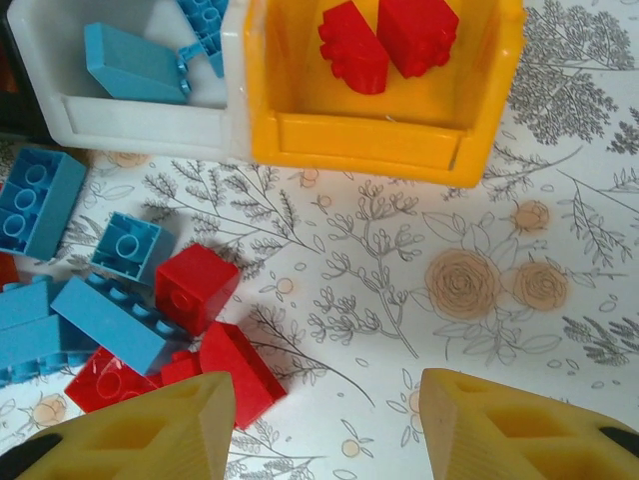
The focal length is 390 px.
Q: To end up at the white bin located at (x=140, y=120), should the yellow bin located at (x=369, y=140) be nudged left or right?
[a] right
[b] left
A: b
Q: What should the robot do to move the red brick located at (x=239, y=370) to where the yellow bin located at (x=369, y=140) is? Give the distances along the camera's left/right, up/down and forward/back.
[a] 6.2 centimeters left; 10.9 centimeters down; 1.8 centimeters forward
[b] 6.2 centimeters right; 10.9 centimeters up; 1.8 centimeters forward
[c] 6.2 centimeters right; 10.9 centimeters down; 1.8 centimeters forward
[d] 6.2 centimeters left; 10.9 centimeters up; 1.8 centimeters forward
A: b
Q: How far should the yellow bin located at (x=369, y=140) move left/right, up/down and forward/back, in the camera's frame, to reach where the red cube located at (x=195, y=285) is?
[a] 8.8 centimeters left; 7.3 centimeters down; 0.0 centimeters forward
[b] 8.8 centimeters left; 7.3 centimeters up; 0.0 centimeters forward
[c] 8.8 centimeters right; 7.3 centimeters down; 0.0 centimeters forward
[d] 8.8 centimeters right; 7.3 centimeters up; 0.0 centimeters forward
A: a
